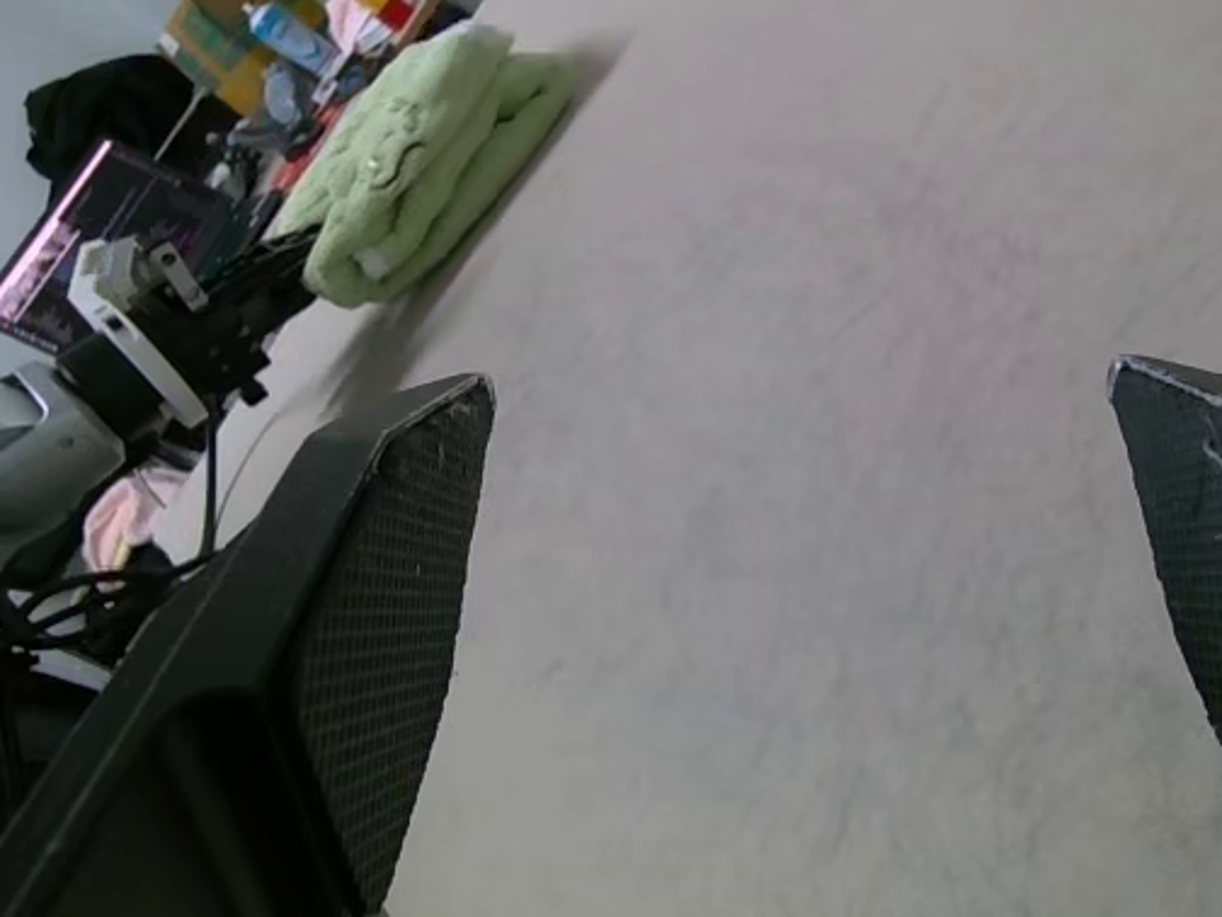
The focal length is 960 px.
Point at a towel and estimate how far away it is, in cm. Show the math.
Pixel: (435, 139)
Endpoints: (314, 288), (507, 51)
Size in pixels = √((507 - 314)² + (288 - 51)²) = 306 px
Real size ≈ 14.3 cm
Depth = focal length × real size / size in pixels = 960 × 14.3 / 306 = 44.9 cm
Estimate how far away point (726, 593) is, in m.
0.201
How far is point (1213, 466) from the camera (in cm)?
8.2
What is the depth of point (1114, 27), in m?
0.202
